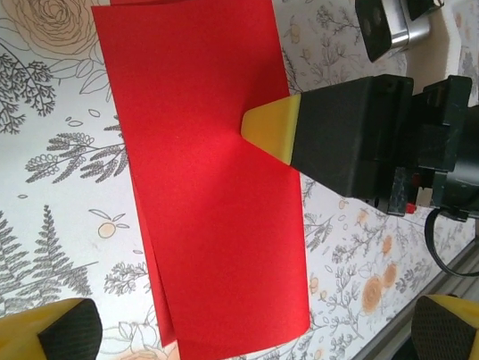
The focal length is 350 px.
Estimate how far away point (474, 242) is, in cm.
61.2
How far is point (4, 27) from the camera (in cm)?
14.1
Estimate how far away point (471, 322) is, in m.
0.072
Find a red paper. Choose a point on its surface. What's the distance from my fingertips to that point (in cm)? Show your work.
Where the fingertips would meet: pixel (256, 312), depth ≈ 9.4 cm
Red paper: pixel (192, 63), depth ≈ 18.7 cm
Forward = object depth - fingertip depth = 18.7 - 9.4 = 9.3 cm
Right of the fingertips ≈ -3.3 cm
Down from the fingertips ≈ -10.0 cm
Straight-line distance = √(forward² + right² + down²) = √(9.3² + (-3.3)² + (-10.0)²) = 14.0 cm
